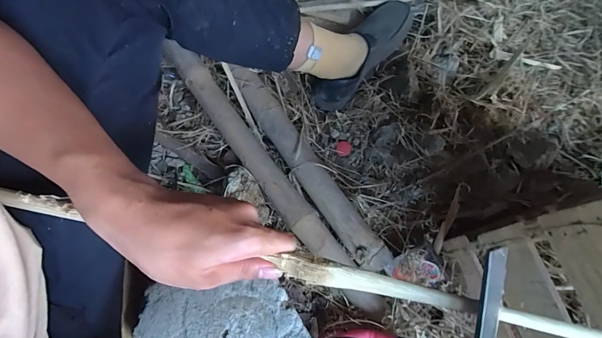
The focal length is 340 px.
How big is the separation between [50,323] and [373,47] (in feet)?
2.041

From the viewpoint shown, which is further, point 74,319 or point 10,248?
point 74,319

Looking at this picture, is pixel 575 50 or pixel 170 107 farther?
pixel 575 50

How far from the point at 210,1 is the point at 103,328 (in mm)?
391

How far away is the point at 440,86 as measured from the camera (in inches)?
27.03

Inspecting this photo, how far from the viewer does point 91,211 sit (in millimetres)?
228

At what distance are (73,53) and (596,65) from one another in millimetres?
953

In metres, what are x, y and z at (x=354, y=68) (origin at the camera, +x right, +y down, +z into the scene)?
(0.099, -0.187, 0.626)

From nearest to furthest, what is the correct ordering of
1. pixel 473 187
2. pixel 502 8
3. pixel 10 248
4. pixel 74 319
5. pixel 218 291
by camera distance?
pixel 10 248 < pixel 74 319 < pixel 218 291 < pixel 473 187 < pixel 502 8

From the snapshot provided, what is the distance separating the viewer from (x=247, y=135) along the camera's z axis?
1.986 feet

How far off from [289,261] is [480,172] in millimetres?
532

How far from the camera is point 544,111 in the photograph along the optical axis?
71.1 centimetres

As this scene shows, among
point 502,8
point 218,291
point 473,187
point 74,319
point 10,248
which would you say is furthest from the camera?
point 502,8

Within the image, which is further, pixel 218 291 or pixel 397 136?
pixel 397 136

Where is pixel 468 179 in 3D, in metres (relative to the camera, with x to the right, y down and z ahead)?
(0.322, 0.019, 0.648)

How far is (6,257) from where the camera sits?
245 millimetres

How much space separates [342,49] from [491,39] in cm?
35.6

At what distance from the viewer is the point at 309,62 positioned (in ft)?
1.918

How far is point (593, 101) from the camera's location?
0.707 m

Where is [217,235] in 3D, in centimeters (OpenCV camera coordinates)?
(-6.0, 4.7, 23.9)

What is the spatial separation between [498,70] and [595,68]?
210 millimetres

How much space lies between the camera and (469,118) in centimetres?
68.1

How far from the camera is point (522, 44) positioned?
74.2cm
